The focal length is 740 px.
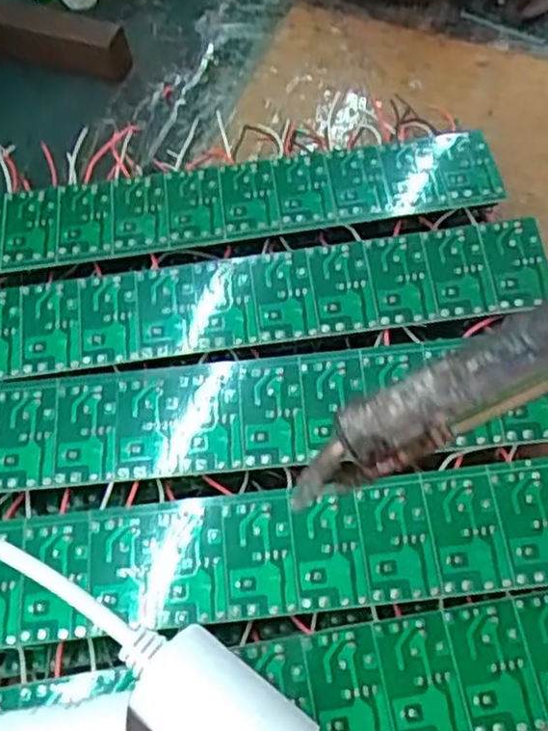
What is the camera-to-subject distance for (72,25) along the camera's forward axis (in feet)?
1.150

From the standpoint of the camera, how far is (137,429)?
0.240 m

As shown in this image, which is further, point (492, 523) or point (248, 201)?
point (248, 201)

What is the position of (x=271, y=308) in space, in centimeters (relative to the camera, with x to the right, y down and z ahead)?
(-0.1, -2.0, 25.7)

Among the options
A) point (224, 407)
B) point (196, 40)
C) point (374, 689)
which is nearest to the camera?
point (374, 689)

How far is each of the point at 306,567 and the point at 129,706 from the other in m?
0.062

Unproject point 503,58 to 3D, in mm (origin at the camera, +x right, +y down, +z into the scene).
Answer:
(105, -140, 346)

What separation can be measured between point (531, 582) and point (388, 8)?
11.20 inches

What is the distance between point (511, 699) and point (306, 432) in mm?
97

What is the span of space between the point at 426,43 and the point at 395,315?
0.559 ft

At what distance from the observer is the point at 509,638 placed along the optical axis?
0.661 ft

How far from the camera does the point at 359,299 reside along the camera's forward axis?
0.841 feet

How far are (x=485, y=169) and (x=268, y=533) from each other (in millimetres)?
156

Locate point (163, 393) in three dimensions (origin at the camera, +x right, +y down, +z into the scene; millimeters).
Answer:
(-37, 10, 245)

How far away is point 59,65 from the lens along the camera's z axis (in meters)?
0.359

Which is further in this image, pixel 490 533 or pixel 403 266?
pixel 403 266

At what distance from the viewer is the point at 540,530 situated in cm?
21.2

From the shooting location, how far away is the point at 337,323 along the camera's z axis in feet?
0.828

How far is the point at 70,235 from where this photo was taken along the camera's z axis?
10.83 inches

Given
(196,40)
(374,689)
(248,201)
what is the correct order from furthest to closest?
(196,40) → (248,201) → (374,689)

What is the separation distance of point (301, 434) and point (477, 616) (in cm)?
7.5

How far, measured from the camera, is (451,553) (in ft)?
0.691

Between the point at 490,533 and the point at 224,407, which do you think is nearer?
the point at 490,533
